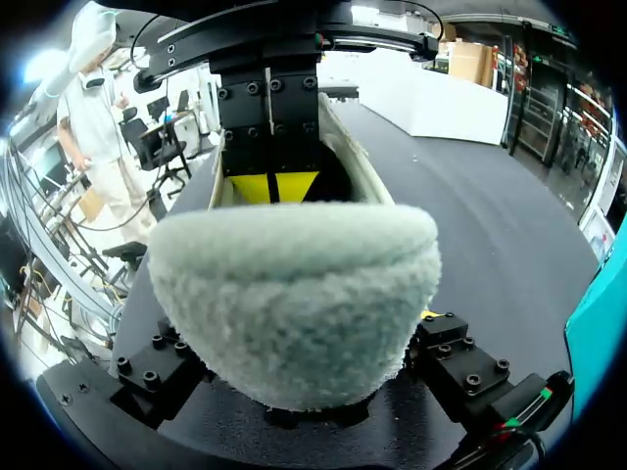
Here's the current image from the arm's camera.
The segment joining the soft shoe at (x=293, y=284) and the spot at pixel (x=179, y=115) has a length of 212.9 cm.
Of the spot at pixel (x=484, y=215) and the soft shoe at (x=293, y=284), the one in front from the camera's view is the soft shoe at (x=293, y=284).
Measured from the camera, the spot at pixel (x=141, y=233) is 100.4 cm away.
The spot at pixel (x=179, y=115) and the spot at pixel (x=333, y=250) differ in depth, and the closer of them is the spot at pixel (x=333, y=250).
